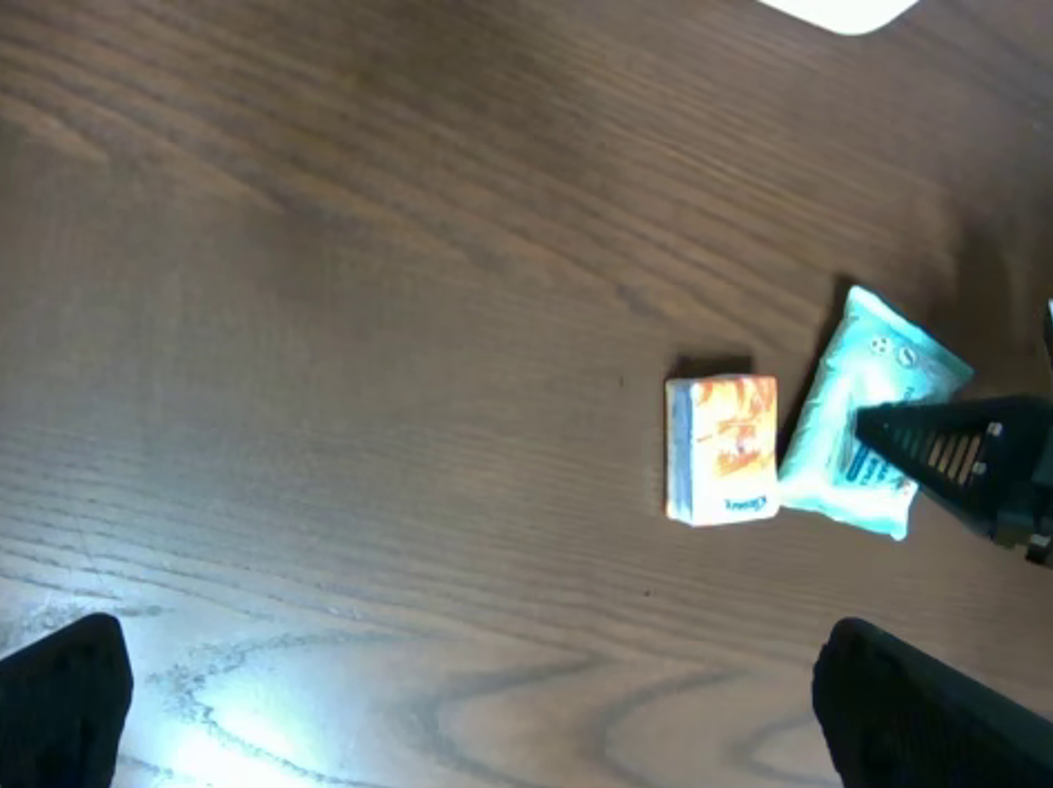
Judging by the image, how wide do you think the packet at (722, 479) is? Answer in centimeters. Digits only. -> 5.3
